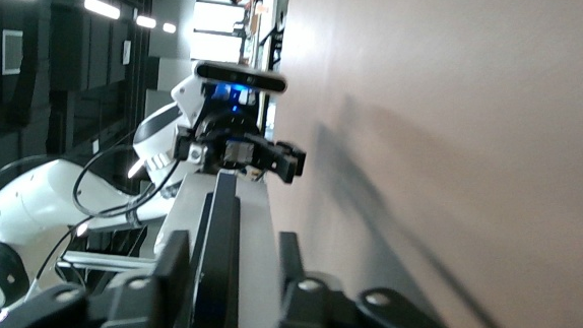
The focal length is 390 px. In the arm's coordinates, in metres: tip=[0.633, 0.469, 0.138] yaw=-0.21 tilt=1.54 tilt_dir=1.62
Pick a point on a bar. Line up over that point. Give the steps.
Bar: at (222, 220)
Where the gripper would land: (551, 278)
Offset right in the image ≈ 0.017 m, ignoring height (the point only appears left of the landing spot because of the viewpoint)
Offset up in the image ≈ -0.002 m
Image right, in the arm's axes = (cos(yaw), sin(yaw)) = (cos(-0.21), sin(-0.21)) = (0.978, -0.208)
Image up, in the arm's axes = (-sin(yaw), cos(yaw)) = (0.208, 0.978)
Move = offset right * image right + offset up * image up = 0.017 * (0.978, -0.208) + (-0.002) * (0.208, 0.978) = (0.016, -0.005) m
Target = tip + move = (0.633, 0.469) + (0.016, -0.005) = (0.649, 0.464) m
Length of the move = sqrt(0.016^2 + (-0.005)^2) = 0.017 m
Lined up before the move (within 0.02 m)? 0.017 < 0.02, so yes
